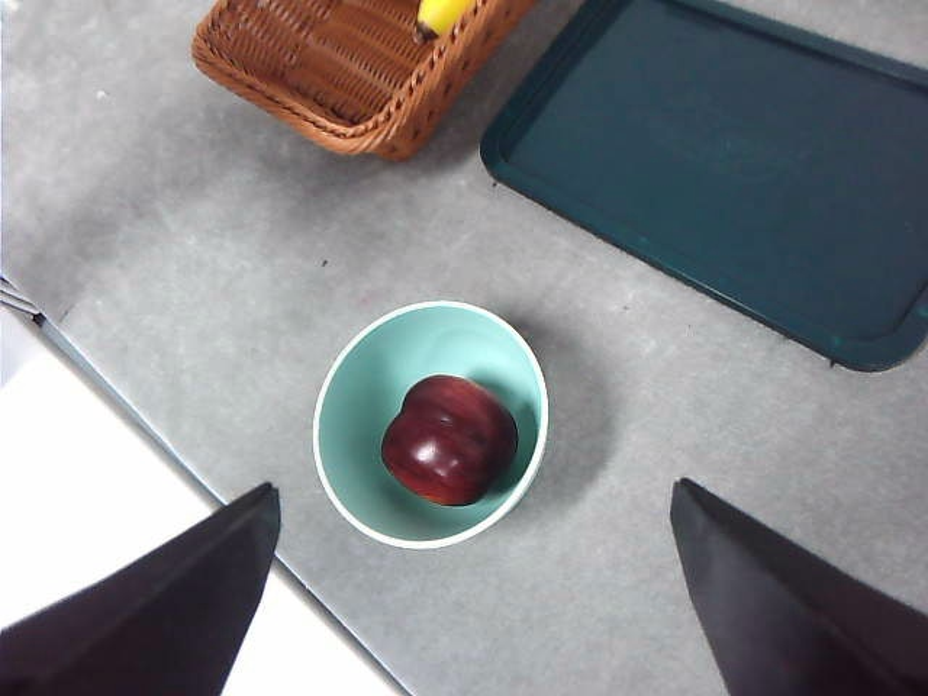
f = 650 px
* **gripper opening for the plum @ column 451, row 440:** 5.8 centimeters
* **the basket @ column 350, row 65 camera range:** 46.7 centimeters
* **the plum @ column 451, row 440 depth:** 30.4 centimeters
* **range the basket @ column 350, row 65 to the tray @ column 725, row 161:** 26.8 centimeters
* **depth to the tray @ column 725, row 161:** 36.5 centimeters
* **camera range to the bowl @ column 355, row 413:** 34.4 centimeters
